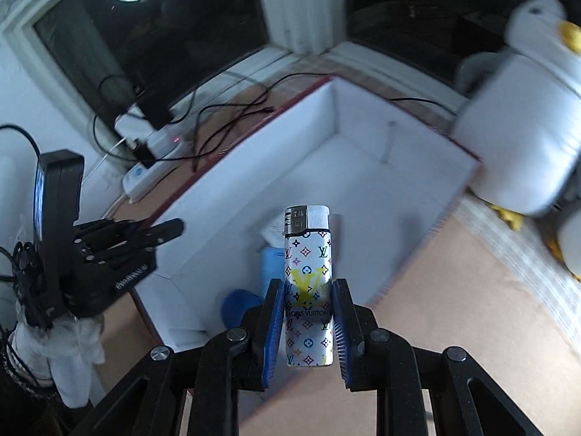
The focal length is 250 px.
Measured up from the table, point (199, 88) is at 1.1 inches.
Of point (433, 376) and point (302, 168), point (302, 168) is lower.
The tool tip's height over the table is 5.2 inches.
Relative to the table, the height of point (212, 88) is 0.8 inches.
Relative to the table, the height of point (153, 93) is 4.4 inches.
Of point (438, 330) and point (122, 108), point (438, 330) is lower.
